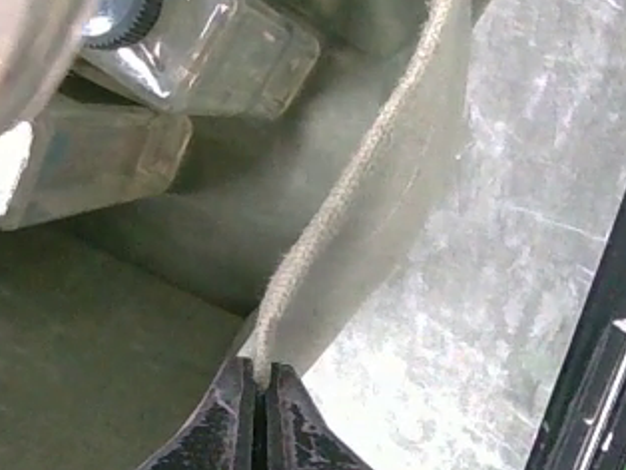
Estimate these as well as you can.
**Can you estimate how far the surface at (12, 178) is from the surface at (32, 130)? Give it in inches. Digits only.**
0.7

**Can you estimate how far the surface at (30, 164) is from the surface at (475, 152)? Give it in inches. Digits only.**
8.7

**Can you estimate how far the surface at (467, 152) is from the surface at (222, 255)? Give it in inches. Digits only.**
5.4

